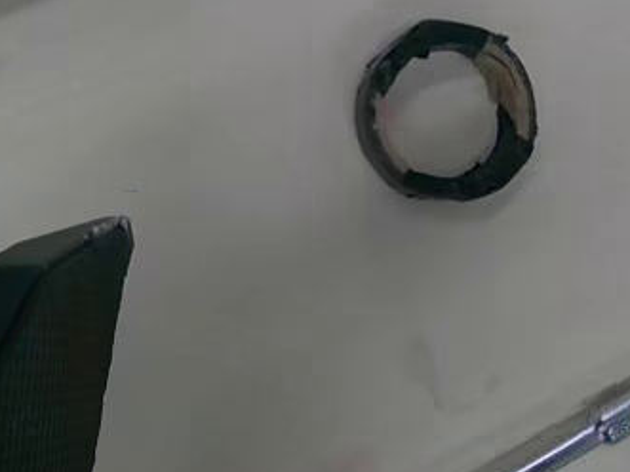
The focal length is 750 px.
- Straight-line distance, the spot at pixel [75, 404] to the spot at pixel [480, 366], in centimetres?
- Around 13.0 centimeters.
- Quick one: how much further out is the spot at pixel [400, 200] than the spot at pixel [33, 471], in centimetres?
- Around 11.5 centimeters.
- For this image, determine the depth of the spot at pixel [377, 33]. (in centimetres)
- Around 18.2 centimeters.
